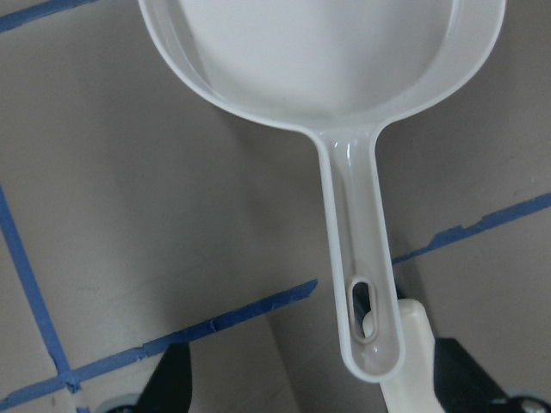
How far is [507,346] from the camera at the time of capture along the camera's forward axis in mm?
293

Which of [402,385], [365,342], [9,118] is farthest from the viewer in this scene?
[9,118]

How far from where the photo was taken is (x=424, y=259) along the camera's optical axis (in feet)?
0.942

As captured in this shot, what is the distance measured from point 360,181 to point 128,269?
6.70 inches

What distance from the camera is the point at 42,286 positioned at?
273mm

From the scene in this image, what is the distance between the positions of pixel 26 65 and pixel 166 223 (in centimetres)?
14.1

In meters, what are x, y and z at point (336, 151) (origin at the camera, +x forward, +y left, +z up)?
(0.216, -0.032, 0.031)

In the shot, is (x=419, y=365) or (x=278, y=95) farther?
(x=278, y=95)

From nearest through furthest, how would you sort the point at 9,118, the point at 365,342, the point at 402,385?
1. the point at 365,342
2. the point at 402,385
3. the point at 9,118

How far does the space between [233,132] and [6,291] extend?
0.190m

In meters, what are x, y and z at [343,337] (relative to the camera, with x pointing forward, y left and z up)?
(0.193, -0.032, -0.063)

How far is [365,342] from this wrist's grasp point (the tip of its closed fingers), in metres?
0.050

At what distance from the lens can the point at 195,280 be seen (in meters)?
0.279

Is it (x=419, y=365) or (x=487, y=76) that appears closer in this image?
(x=419, y=365)

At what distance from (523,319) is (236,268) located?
0.704 ft

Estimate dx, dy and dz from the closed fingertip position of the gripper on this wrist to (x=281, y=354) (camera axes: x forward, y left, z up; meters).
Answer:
(0.124, 0.010, -0.047)

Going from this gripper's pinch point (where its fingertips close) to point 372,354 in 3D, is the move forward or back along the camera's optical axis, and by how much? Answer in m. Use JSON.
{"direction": "forward", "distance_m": 0.037}

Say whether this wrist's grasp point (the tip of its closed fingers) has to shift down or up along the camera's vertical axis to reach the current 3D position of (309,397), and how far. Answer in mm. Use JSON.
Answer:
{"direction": "down", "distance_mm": 79}

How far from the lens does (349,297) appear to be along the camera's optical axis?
0.661ft

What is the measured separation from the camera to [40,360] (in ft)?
0.902

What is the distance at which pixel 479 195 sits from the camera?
0.945 ft

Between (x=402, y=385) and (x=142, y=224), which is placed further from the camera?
(x=142, y=224)

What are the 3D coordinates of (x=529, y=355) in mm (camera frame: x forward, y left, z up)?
(295, -186, -110)

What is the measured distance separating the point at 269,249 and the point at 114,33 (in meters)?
0.181

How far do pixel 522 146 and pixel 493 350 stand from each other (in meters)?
0.151

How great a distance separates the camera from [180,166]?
275 millimetres

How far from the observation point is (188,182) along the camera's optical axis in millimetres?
276
